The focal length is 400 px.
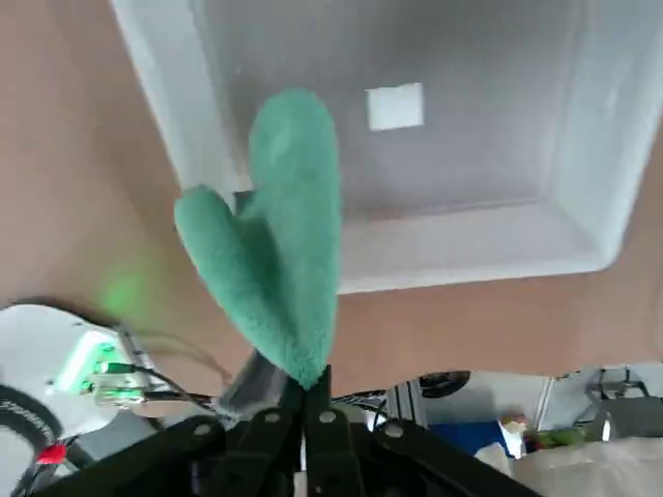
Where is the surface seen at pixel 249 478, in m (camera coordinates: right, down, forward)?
(-0.017, 0.044, 0.079)

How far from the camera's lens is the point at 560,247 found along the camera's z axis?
34.8cm

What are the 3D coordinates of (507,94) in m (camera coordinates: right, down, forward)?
(0.149, -0.137, 0.341)

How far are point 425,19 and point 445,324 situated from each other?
1.165ft

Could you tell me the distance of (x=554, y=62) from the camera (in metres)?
0.326

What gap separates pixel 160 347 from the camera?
56.2cm

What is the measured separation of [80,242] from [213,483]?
1.520ft

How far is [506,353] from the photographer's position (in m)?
0.557

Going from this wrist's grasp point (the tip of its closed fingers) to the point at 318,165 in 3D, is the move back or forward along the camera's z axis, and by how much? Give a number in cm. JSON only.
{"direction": "forward", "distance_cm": 2.1}

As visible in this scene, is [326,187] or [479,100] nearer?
[326,187]

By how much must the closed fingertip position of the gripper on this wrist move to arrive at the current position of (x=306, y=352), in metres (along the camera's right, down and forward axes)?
(-0.002, -0.015, -0.008)

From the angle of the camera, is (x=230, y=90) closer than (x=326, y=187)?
No

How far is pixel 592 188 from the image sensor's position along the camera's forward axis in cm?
33.4

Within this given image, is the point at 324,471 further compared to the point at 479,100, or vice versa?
the point at 479,100

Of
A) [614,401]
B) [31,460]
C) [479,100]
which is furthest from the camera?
[614,401]

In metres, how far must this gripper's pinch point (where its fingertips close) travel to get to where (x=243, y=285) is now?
0.047

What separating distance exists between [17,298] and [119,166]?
0.267m

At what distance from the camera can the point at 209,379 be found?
23.78 inches

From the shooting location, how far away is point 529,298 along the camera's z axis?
492 millimetres

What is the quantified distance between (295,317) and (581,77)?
0.321 metres

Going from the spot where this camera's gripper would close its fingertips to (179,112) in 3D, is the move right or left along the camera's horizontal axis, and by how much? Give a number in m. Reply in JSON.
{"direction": "left", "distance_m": 0.100}

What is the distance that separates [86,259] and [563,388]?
1782mm

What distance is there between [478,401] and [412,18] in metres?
1.707

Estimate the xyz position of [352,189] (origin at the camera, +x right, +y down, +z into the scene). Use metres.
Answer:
(0.019, -0.064, 0.400)

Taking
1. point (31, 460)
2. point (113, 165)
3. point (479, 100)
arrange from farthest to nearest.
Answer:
point (31, 460) > point (113, 165) > point (479, 100)

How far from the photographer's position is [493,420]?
1.805 m

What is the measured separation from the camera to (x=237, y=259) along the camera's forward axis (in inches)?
6.42
